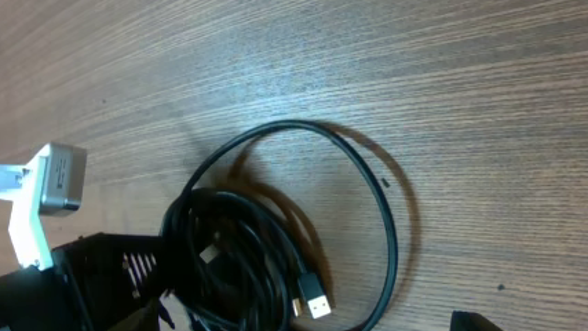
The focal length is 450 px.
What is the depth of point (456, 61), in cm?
23.3
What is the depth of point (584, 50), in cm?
20.0
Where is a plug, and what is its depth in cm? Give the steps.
Location: (313, 294)
Endpoints: (305, 273), (321, 316)
Apparent span = √((321 - 305)² + (316 - 273)²) = 46 px
Actual span ≈ 2.9 cm
Depth = focal length × actual span / apparent span = 450 × 2.9 / 46 = 28.4 cm
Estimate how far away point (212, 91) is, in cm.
33.9
